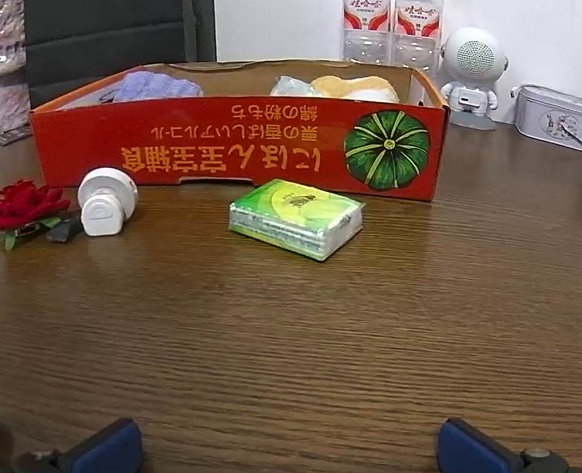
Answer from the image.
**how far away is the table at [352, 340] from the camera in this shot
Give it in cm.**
~19.4 cm

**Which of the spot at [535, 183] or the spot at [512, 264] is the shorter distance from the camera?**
the spot at [512, 264]

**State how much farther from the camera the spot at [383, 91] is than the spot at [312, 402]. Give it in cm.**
~27.1 cm

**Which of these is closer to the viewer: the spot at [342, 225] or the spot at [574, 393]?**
the spot at [574, 393]

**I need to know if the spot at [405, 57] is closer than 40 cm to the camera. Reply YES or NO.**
NO

